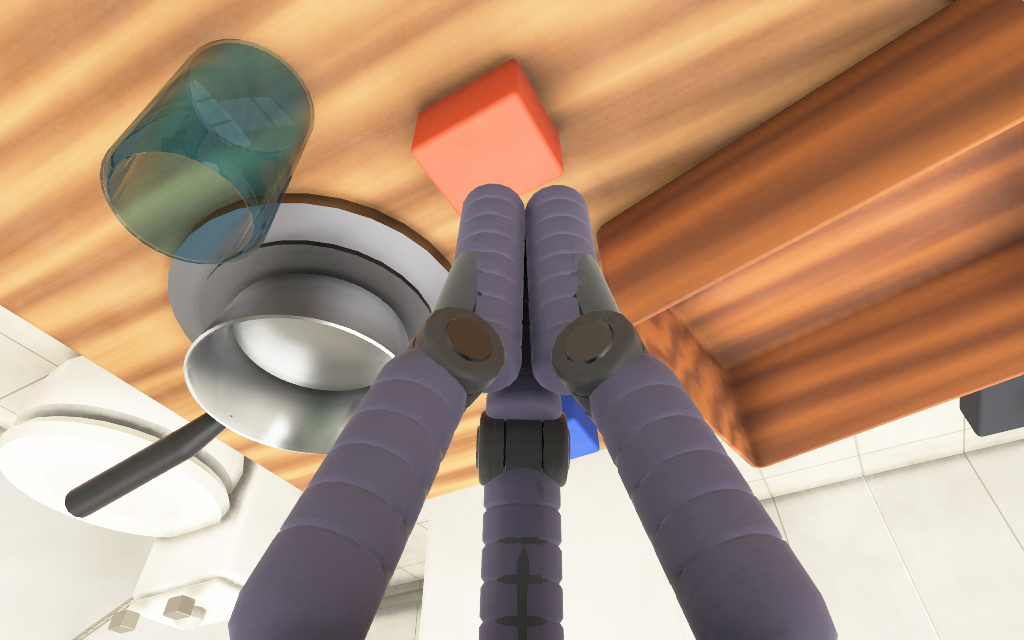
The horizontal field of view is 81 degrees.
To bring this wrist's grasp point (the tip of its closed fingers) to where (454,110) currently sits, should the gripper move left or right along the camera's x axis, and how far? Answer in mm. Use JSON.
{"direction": "left", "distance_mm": 30}

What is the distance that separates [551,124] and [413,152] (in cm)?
7.5

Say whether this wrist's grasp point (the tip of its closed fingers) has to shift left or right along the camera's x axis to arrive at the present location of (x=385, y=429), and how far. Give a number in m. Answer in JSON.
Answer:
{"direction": "left", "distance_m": 0.019}

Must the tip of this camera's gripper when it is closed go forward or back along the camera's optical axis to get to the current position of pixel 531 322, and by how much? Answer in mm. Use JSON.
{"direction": "back", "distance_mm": 23}

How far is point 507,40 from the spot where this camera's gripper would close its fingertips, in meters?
0.200

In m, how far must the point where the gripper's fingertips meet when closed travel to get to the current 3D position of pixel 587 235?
0.016

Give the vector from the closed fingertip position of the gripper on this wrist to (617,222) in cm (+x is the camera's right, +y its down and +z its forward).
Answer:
(6.0, -4.3, 22.8)

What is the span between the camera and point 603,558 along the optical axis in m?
1.257

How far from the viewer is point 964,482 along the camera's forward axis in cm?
187.9

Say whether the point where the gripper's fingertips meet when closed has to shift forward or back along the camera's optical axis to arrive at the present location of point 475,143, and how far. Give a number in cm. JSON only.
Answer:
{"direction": "forward", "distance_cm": 15.5}

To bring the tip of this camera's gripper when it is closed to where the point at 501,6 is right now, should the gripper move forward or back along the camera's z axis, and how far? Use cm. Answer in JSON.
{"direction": "forward", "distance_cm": 14.9}

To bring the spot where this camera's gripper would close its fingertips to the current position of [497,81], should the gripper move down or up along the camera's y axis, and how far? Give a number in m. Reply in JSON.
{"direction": "up", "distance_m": 0.098}

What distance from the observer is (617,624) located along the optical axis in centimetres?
116.2

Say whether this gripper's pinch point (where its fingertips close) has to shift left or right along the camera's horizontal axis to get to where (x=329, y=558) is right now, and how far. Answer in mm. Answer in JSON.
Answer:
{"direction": "left", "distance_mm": 21}

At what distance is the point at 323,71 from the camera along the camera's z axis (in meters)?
0.299

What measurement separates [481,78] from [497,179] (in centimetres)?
5.0

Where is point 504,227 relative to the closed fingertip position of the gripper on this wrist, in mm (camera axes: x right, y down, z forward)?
(-4, -3, -12)

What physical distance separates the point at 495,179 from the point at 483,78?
4.9 cm

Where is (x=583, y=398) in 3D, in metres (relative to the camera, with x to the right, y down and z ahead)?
(0.011, 0.012, 0.092)

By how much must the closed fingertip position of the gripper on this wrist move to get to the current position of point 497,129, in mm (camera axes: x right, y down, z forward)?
(-9, -74, 150)
